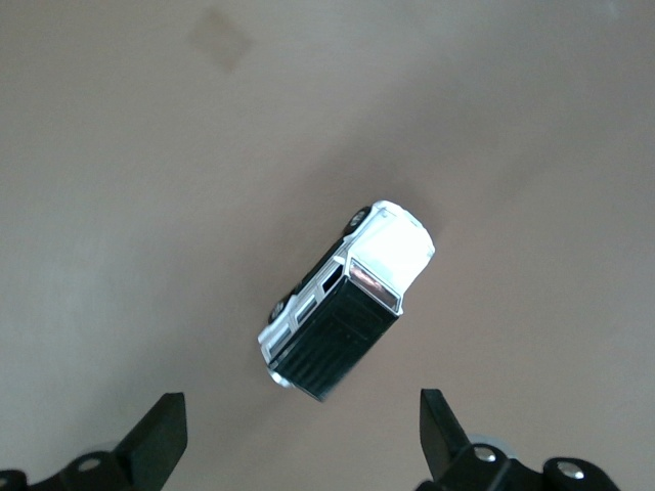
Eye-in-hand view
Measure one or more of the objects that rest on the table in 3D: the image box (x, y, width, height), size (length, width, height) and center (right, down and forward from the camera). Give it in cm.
- white toy car: [258, 200, 177, 201]; [12.4, 5.1, 4.6]; [1.2, 3.0, 24.9] cm

